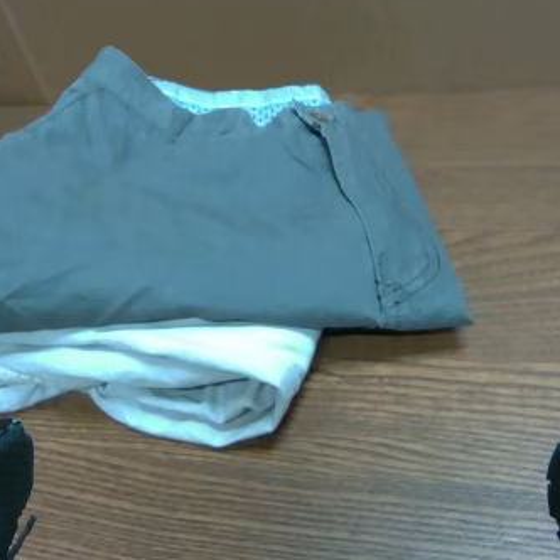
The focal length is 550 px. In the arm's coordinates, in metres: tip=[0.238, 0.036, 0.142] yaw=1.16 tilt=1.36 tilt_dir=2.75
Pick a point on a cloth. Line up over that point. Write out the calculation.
Cloth: pixel (194, 380)
Where the gripper would land: below the image
Error right in the image ≈ -0.060 m
Error up in the image ≈ 0.117 m
Image right, in the arm's axes = (cos(yaw), sin(yaw)) = (cos(1.16), sin(1.16)) = (0.399, 0.917)
Image up, in the arm's axes = (-sin(yaw), cos(yaw)) = (-0.917, 0.399)
Move = error right · image right + error up · image up = -0.060 · (0.399, 0.917) + 0.117 · (-0.917, 0.399) = (-0.131, -0.008) m
Target = tip + move = (0.238, 0.036) + (-0.131, -0.008) = (0.107, 0.028) m
Distance to move = √((-0.131)² + (-0.008)²) = 0.131 m
Already lined up (within 0.02 m)? 0.131 ≥ 0.02, so no
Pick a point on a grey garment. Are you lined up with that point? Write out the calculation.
Grey garment: pixel (161, 213)
Where the gripper would land: below the image
Error right in the image ≈ -0.087 m
Error up in the image ≈ 0.213 m
Image right, in the arm's axes = (cos(yaw), sin(yaw)) = (cos(1.16), sin(1.16)) = (0.399, 0.917)
Image up, in the arm's axes = (-sin(yaw), cos(yaw)) = (-0.917, 0.399)
Move = error right · image right + error up · image up = -0.087 · (0.399, 0.917) + 0.213 · (-0.917, 0.399) = (-0.230, 0.005) m
Target = tip + move = (0.238, 0.036) + (-0.230, 0.005) = (0.008, 0.041) m
Distance to move = √((-0.230)² + 0.005²) = 0.230 m
Lined up (within 0.02 m)? 0.230 ≥ 0.02, so no
